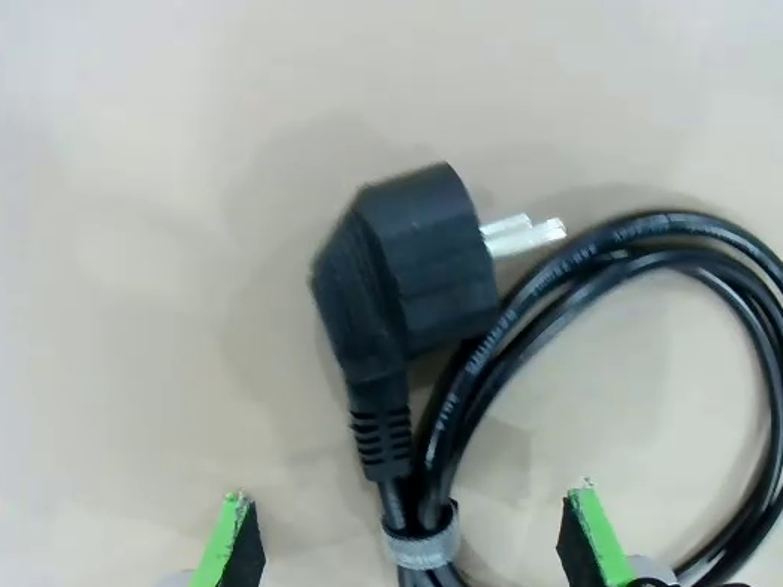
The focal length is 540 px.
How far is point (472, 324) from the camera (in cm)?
11.0
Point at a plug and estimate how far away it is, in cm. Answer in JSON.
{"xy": [404, 274], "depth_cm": 10.0}
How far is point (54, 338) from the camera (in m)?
0.120
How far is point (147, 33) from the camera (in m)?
0.101
